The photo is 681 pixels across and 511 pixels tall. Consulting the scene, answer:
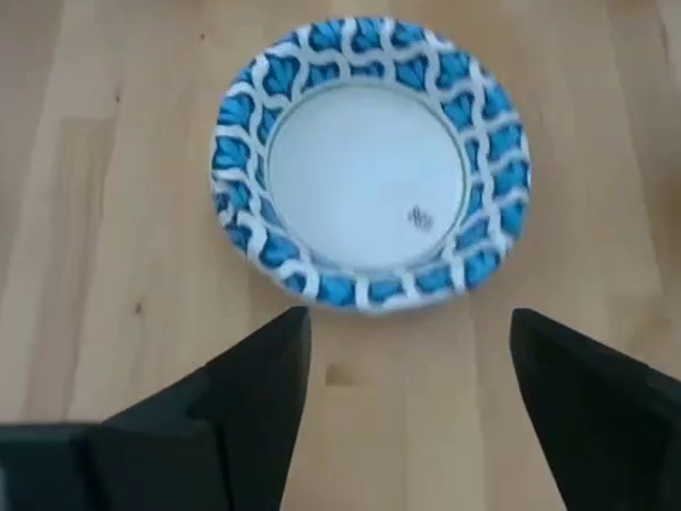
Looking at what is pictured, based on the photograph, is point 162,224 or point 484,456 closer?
point 484,456

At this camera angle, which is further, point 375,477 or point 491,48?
point 491,48

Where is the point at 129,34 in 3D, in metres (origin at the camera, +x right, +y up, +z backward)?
(-0.147, 0.155, -0.334)

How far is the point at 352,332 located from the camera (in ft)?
0.925

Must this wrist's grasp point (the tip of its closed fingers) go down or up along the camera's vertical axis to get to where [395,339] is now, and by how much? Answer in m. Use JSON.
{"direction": "down", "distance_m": 0.033}

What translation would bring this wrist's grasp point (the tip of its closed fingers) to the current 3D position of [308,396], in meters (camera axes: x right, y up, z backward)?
(-0.037, -0.063, -0.162)

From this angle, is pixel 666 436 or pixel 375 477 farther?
pixel 375 477

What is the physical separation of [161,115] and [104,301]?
0.418 ft

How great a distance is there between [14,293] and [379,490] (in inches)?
9.42

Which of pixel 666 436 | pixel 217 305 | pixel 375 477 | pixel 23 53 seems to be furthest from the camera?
pixel 23 53

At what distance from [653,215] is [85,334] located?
0.379 metres

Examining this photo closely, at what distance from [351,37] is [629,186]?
0.729ft

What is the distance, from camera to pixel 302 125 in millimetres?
303

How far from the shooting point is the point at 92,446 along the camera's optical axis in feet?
0.117

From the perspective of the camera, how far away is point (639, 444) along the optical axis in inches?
2.50

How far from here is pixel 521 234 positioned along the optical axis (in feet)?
0.999

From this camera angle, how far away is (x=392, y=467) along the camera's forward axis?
260 mm

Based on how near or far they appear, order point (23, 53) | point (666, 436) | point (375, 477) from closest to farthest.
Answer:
point (666, 436), point (375, 477), point (23, 53)

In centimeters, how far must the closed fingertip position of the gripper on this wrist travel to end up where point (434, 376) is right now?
18.1

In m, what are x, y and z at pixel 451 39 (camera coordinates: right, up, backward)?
(0.085, 0.165, -0.346)

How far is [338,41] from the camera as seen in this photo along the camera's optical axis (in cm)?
28.1

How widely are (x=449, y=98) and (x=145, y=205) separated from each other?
203 mm

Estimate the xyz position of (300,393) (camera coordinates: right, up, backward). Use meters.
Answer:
(-0.008, -0.027, -0.090)

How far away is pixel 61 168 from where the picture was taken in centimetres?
30.5

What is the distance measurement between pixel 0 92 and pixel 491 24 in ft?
1.148

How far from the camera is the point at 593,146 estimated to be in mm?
326

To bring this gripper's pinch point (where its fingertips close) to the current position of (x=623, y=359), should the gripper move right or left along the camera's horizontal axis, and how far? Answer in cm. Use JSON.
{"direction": "right", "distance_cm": 2.9}
